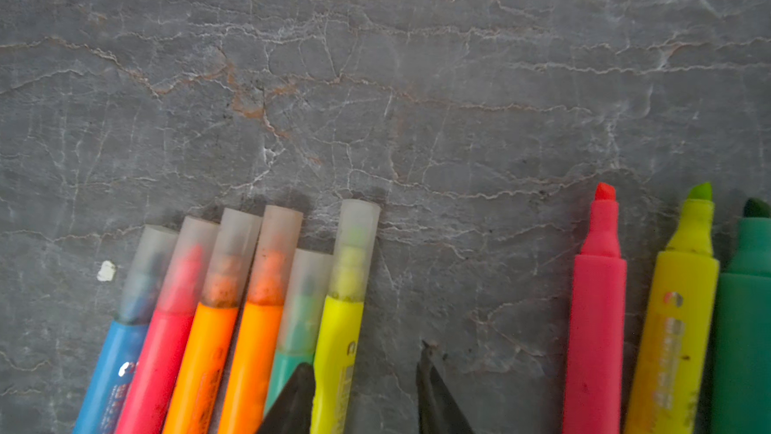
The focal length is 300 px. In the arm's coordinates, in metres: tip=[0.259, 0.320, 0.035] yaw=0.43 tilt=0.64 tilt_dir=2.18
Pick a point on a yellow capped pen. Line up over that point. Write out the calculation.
Yellow capped pen: pixel (337, 369)
Where the gripper would land: (366, 357)
Error right in the image ≈ -0.009 m
Error up in the image ≈ 0.000 m
Image right, in the arm's axes = (cos(yaw), sin(yaw)) = (cos(0.43), sin(0.43)) = (0.909, 0.417)
Image up, in the arm's axes = (-sin(yaw), cos(yaw)) = (-0.417, 0.909)
Move = error right × image right + error up × image up = -0.009 × (0.909, 0.417) + 0.000 × (-0.417, 0.909) = (-0.008, -0.004) m
Target = tip + move = (0.259, 0.320) + (-0.008, -0.004) = (0.251, 0.316) m
Length of the move = √((-0.008)² + (-0.004)²) = 0.009 m
Lined up before the move (within 0.02 m)? 0.009 < 0.02, so yes
